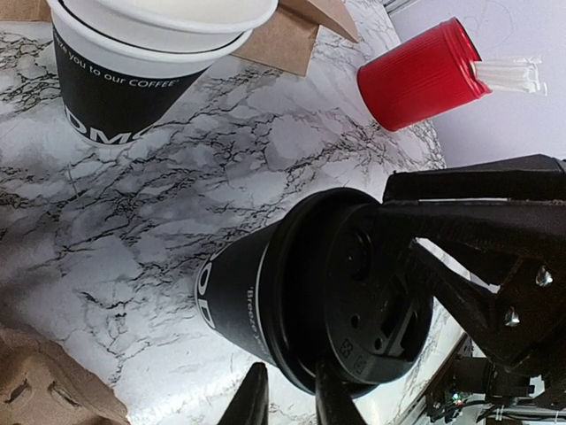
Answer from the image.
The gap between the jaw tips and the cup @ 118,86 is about 12.2 centimeters.
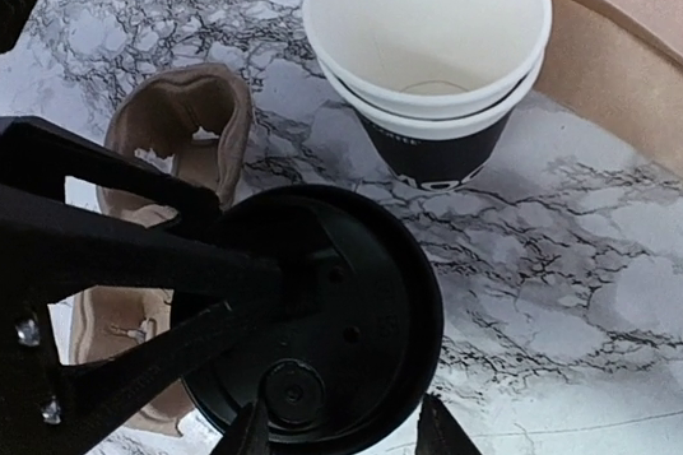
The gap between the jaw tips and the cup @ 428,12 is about 17.2 centimeters.
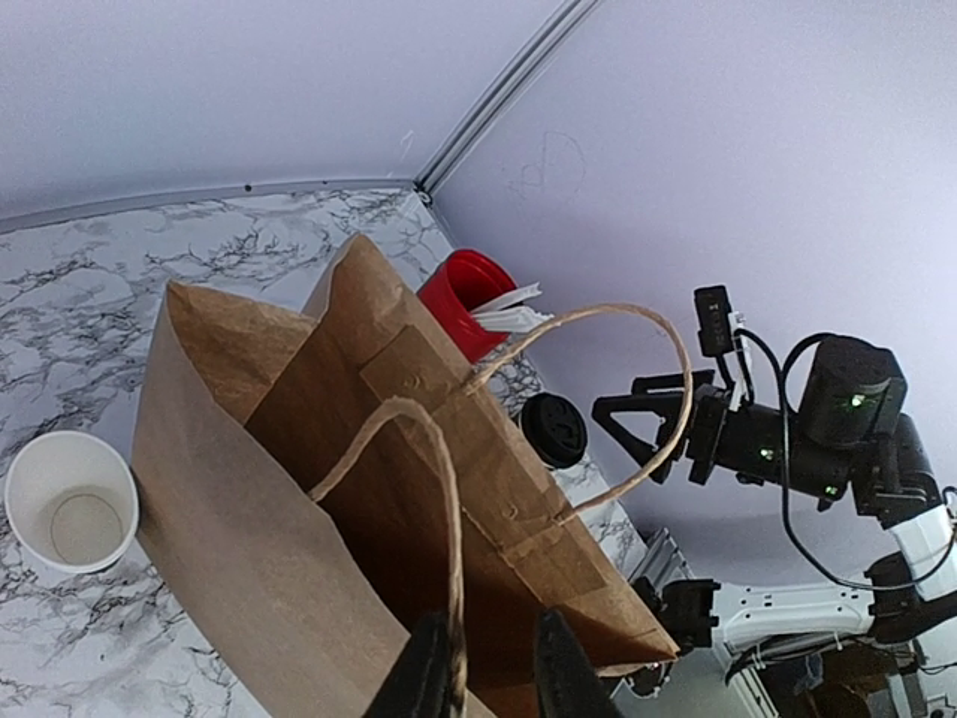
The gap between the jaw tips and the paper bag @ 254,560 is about 15.9 centimeters.
